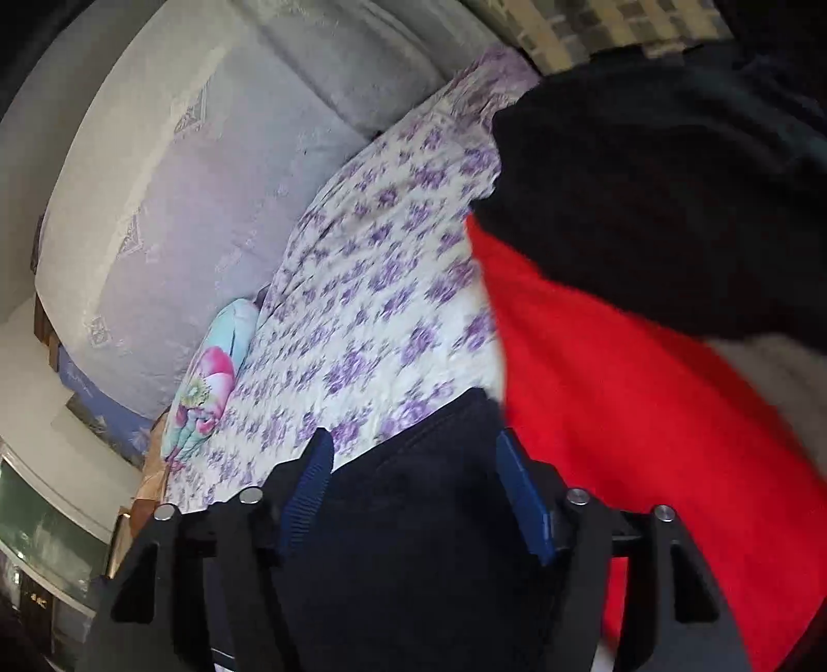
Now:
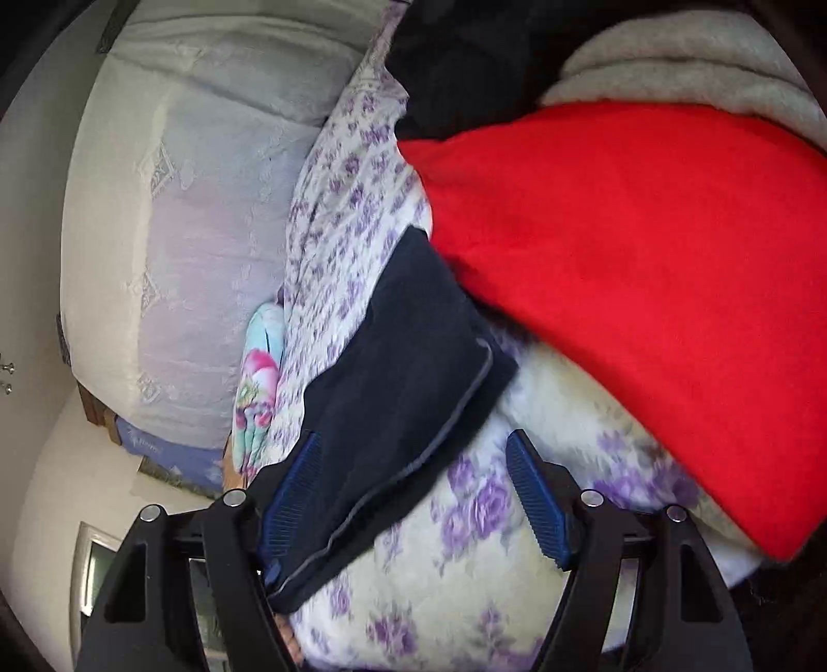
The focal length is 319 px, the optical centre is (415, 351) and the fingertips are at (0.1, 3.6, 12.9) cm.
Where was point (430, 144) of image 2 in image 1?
[525, 267]
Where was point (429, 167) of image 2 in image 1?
[516, 299]
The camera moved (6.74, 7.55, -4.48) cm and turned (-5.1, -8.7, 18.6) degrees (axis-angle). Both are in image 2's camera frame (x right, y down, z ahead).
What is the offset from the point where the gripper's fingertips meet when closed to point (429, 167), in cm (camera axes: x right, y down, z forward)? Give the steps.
In image 1: (516, 299)
Lens distortion: noticeable, but triangulation still works here
With the camera's turn undone = (516, 299) rotated by (5.1, 8.7, -18.6) degrees = (546, 225)
Disparity in x = 546 - 429 = 117 px
Pixels from centre = 546 - 415 = 131 px
Depth = (focal length * move right - pixels from centre * move ahead) / disparity = (319 * 6.74 - 131 * (-4.48)) / 117 = (2150.06 - (-586.88)) / 117 = 2736.94 / 117 = 23.4 cm
Right of the camera: about 1.1 cm
Down from the camera: about -15.4 cm
From the fingertips = (right, down, depth) - fingertips = (1.1, -15.4, 23.4) - (0.1, 3.6, 12.9) = (1.0, -19.0, 10.5) cm
Is that point where the fingertips would close? no
